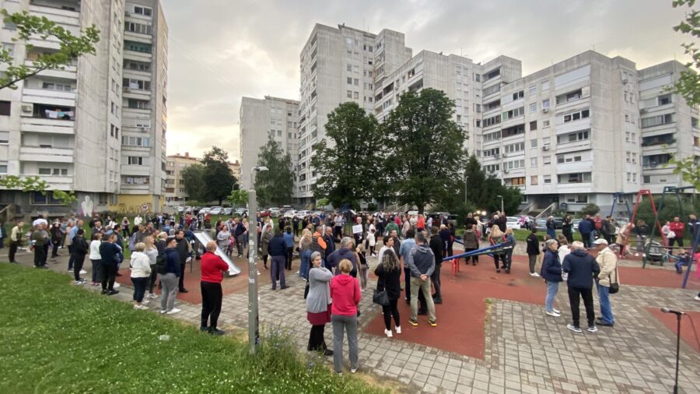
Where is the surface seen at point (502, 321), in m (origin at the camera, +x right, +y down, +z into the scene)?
(3.62, 2.95, 7.13)

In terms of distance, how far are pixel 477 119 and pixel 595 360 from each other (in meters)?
60.8

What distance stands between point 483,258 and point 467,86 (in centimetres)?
5342

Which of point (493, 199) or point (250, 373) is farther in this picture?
point (493, 199)

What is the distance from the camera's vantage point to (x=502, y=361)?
5355 millimetres

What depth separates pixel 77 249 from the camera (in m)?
9.74

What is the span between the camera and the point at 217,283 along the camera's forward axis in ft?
20.8

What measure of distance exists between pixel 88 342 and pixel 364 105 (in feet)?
220

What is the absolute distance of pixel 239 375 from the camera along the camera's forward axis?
180 inches

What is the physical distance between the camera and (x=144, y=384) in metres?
4.41

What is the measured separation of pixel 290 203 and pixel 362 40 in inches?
1616

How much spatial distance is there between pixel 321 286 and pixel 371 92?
2720 inches

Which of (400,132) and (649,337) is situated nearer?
(649,337)

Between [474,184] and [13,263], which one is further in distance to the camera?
[474,184]

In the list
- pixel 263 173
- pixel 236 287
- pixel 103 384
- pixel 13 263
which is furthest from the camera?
pixel 263 173

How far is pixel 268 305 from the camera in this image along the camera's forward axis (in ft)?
26.7

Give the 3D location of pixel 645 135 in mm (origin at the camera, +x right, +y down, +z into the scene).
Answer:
(46080, -9628, 46625)

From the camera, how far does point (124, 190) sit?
40.6 metres

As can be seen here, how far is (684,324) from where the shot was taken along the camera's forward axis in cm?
719

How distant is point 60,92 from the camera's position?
97.4 ft

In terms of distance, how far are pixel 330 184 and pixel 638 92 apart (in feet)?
170

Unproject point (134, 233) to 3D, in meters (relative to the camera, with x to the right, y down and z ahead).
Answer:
(-9.05, 1.52, 12.55)

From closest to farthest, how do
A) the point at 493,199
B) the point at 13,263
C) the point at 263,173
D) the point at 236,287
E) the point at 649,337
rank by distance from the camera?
the point at 649,337, the point at 236,287, the point at 13,263, the point at 493,199, the point at 263,173
